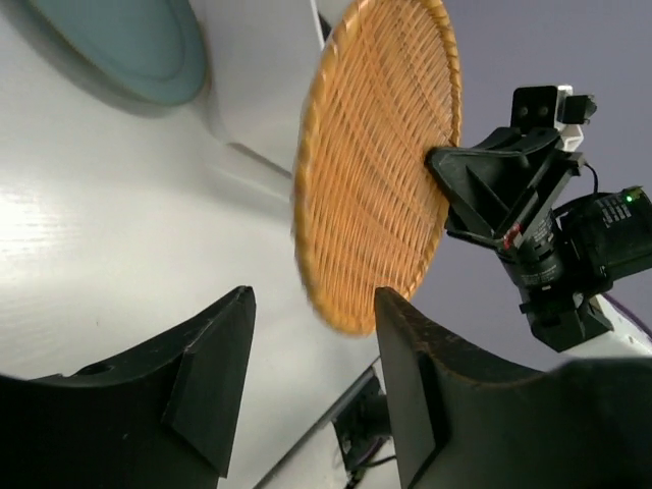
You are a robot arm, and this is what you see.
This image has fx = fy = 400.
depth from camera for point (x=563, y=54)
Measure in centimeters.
It's about 73.7cm away.
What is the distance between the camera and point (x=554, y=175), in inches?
11.7in.
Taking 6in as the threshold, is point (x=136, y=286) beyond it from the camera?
Yes.
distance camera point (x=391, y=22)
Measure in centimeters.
It's 18.5cm away.
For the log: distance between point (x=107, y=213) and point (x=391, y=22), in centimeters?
My estimate is 25.2cm.
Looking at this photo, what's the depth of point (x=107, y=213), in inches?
Close to 12.3in.
